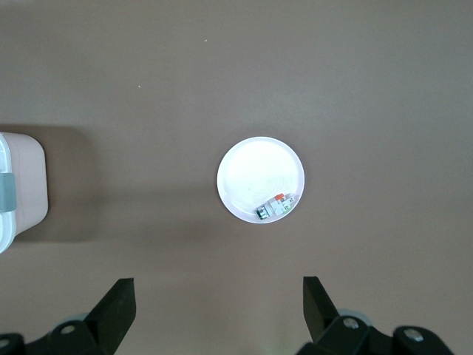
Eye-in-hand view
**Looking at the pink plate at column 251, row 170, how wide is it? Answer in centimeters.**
The pink plate at column 251, row 170: about 18.8 cm.

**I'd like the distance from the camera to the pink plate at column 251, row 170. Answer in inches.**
I'd estimate 24.3 in.

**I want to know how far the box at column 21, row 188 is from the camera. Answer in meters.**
It's roughly 0.515 m from the lens.

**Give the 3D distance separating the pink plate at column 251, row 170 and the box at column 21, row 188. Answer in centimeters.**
It comes to 43.8 cm.

